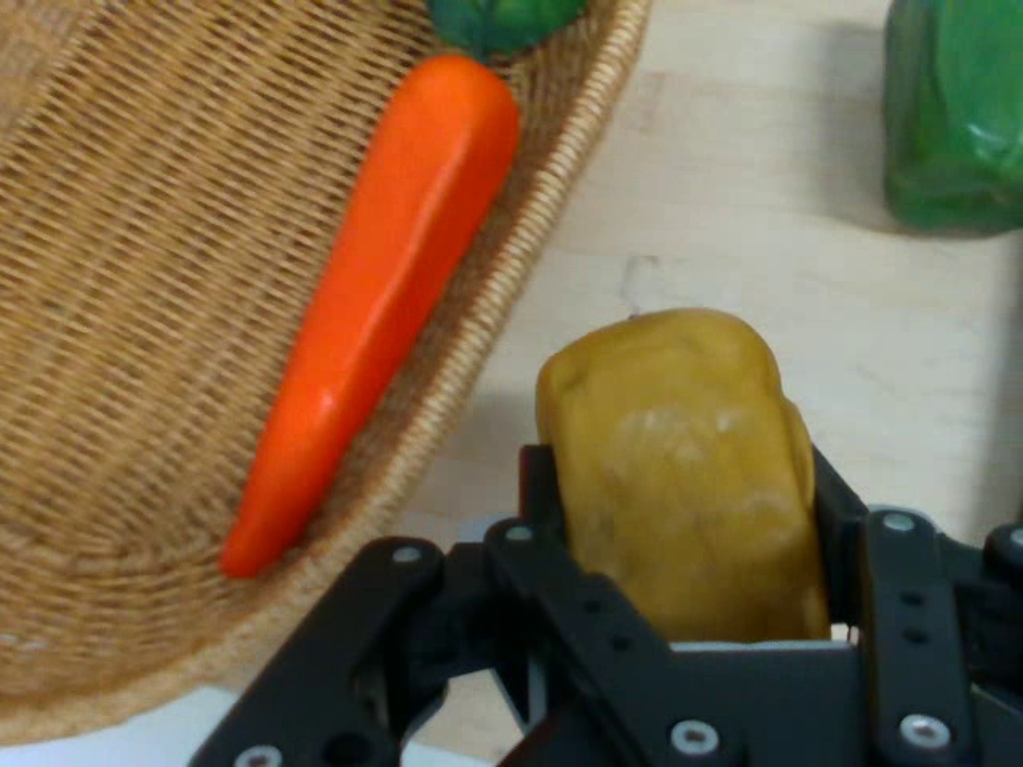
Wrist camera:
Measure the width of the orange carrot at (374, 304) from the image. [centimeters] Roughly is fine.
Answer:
About 3 cm.
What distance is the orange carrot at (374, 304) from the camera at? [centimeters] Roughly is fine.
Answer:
Looks like 29 cm.
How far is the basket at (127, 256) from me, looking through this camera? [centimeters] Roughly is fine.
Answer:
The camera is 34 cm from the basket at (127, 256).
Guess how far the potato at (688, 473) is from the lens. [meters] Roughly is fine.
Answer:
I'd say 0.17 m.
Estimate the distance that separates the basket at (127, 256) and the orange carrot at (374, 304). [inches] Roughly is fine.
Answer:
That's roughly 4 in.
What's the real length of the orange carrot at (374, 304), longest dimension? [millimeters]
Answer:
Somewhere around 165 mm.
